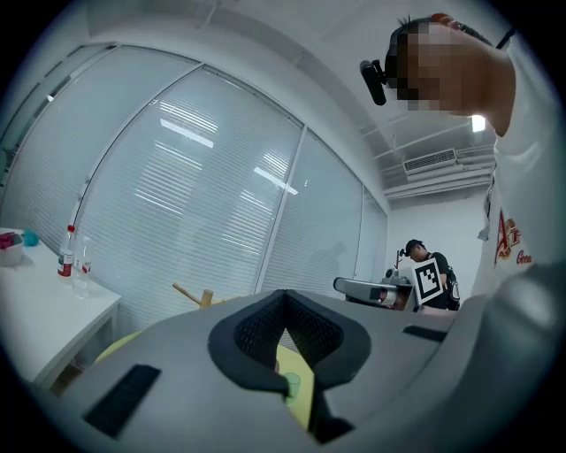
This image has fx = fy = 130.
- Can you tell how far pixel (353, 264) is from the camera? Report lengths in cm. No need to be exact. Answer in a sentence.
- The camera is separated from pixel (353, 264) by 131cm.
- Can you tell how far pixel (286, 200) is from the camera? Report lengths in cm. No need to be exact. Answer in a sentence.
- The camera is separated from pixel (286, 200) by 91cm.
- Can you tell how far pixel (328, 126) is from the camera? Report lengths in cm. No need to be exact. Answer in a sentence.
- The camera is separated from pixel (328, 126) by 132cm.
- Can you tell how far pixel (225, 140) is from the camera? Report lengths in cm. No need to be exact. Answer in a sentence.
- The camera is separated from pixel (225, 140) by 70cm.
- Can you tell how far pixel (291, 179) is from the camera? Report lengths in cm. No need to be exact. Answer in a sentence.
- The camera is separated from pixel (291, 179) by 94cm.
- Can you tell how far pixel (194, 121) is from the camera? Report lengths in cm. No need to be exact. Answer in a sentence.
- The camera is separated from pixel (194, 121) by 59cm.
